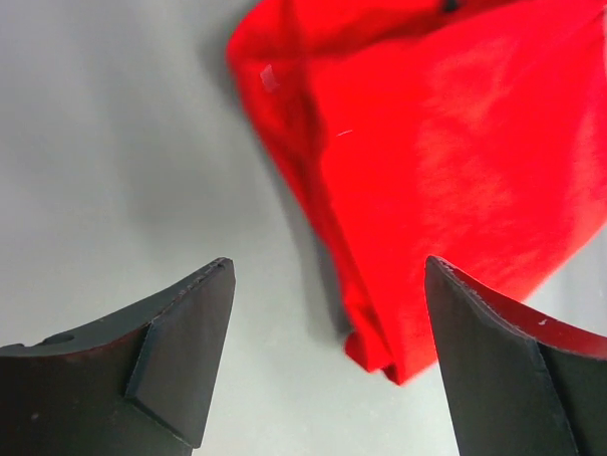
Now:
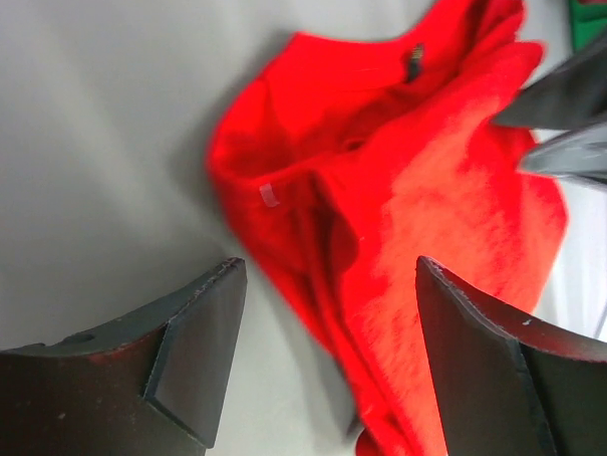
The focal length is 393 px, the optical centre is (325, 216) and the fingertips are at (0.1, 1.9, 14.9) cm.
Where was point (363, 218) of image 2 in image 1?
[346, 119]
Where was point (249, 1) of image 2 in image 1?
out of view
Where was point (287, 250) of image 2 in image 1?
[287, 133]
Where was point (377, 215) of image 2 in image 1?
[368, 121]
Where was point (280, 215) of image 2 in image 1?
[279, 102]
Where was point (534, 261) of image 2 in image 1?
[573, 218]
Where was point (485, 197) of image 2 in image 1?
[519, 138]
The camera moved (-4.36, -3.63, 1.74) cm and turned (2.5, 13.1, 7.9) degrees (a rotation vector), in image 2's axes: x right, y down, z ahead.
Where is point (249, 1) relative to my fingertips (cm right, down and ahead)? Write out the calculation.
Same point in image 1: out of view, so can't triangulate
Depth ≈ 14.0 cm
Right of the camera = (x - centre x) · depth / focal length = (249 - 325) · 14.0 / 393 = -2.7 cm
Down from the camera = (y - centre y) · depth / focal length = (1 - 216) · 14.0 / 393 = -7.7 cm
Offset = (right, down, depth) - fingertips = (-2.7, -7.7, 14.0) - (0.1, 1.9, 14.9) = (-2.8, -9.6, -0.9) cm
Would the fingertips close on that exact spot? no
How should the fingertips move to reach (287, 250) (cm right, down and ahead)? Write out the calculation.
Same point in image 1: (287, 133)
Lens distortion: small
Corrected for the turn = (287, 133) rotated by (-2.5, -13.1, -7.9) degrees = (183, 160)
Disparity in x = 183 - 287 = -104 px
Pixels from centre = 183 - 325 = -142 px
Depth = (focal length · move right - pixels from centre · move ahead) / disparity = (393 · (-4.36) - (-142) · 1.74) / (-104) = (-1713.48 - (-247.08)) / (-104) = -1466.4 / (-104) = 14.1 cm
Right of the camera = (x - centre x) · depth / focal length = (287 - 325) · 14.1 / 393 = -1.4 cm
Down from the camera = (y - centre y) · depth / focal length = (250 - 216) · 14.1 / 393 = 1.2 cm
Offset = (right, down, depth) - fingertips = (-1.4, 1.2, 14.1) - (0.1, 1.9, 14.9) = (-1.5, -0.7, -0.8) cm
Would the fingertips close on that exact spot? maybe
